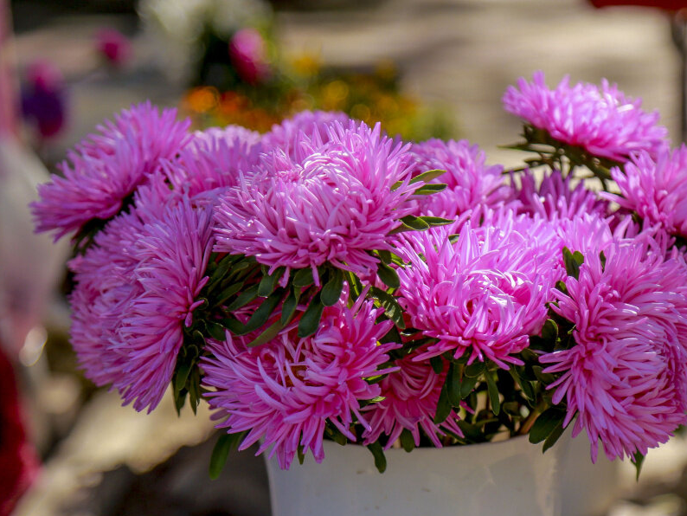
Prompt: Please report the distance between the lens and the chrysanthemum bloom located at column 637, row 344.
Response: around 0.736 meters

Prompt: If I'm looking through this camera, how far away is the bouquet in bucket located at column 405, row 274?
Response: around 0.754 meters

